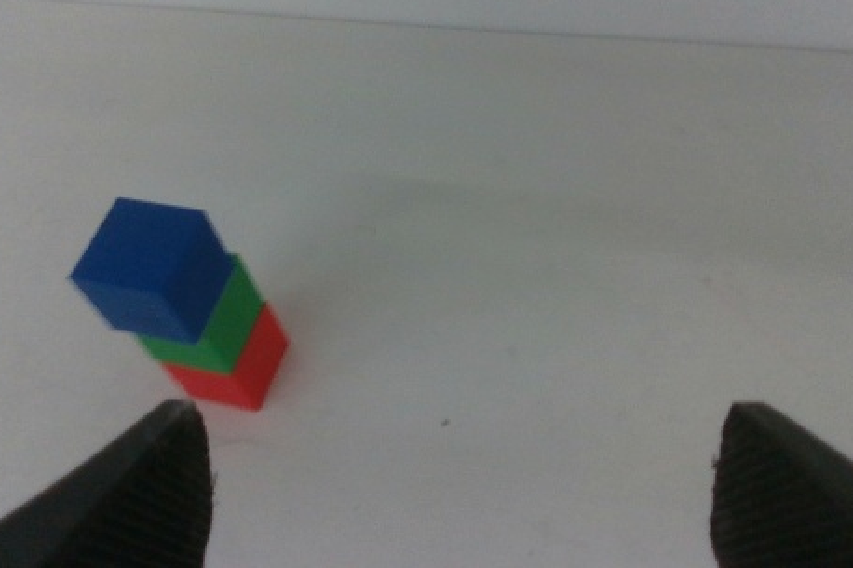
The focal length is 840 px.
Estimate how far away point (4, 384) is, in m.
0.546
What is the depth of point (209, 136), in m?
0.665
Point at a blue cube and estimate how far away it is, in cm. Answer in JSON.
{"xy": [151, 270], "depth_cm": 40.4}
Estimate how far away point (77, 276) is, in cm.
40.9
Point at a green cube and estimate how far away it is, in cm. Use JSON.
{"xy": [209, 354], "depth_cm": 45.3}
